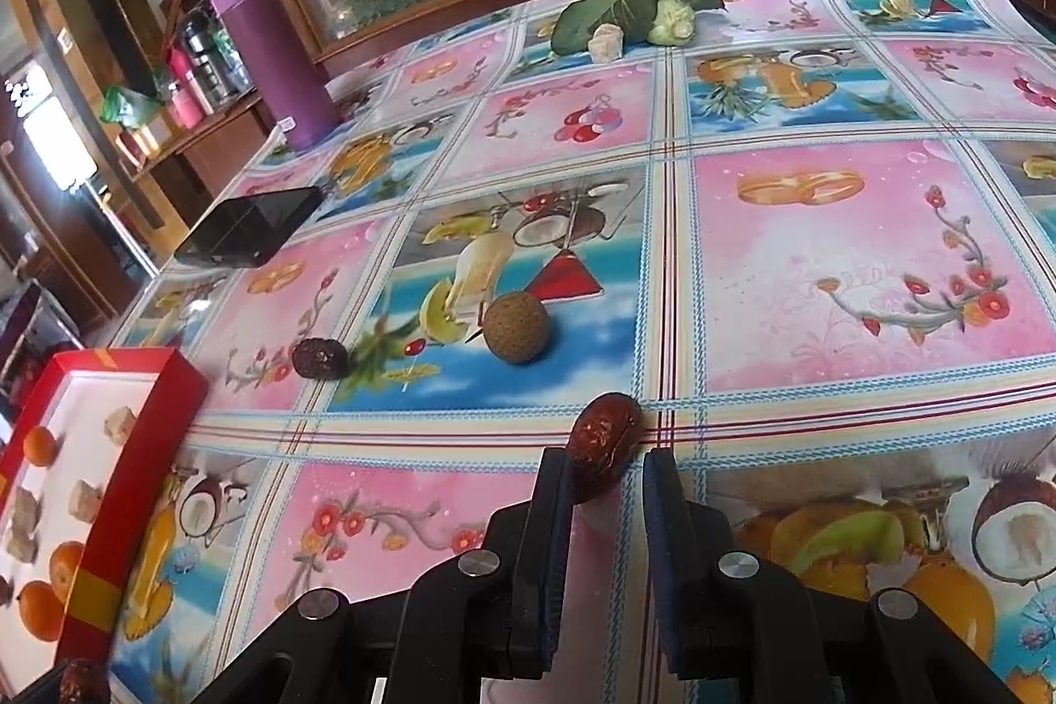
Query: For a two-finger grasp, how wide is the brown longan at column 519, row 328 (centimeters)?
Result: 2.2 cm
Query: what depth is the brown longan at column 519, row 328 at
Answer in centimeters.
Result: 16.3 cm
